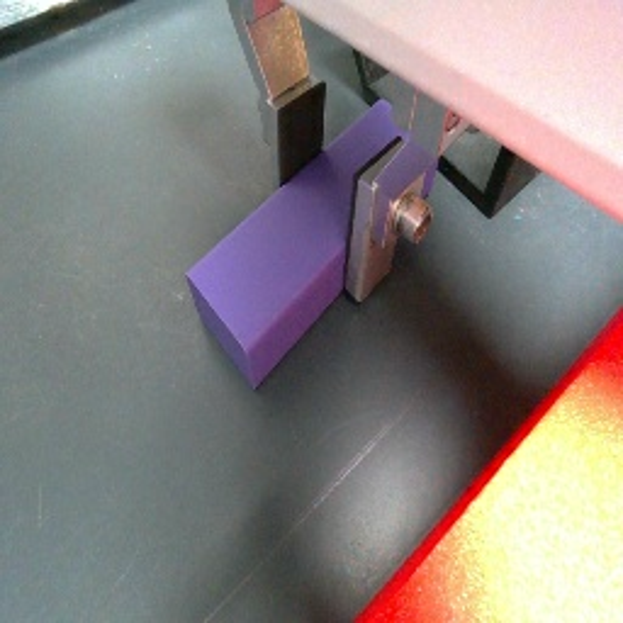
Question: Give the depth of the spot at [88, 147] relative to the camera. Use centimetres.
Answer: The camera is 18.1 cm from the spot at [88, 147].

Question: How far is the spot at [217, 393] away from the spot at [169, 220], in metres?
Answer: Around 0.066 m.

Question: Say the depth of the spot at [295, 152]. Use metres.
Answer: The depth is 0.162 m.

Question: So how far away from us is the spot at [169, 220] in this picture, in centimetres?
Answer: Somewhere near 16.1 cm.

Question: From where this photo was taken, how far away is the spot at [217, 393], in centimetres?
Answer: Somewhere near 12.8 cm.

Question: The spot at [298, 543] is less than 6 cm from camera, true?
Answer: No

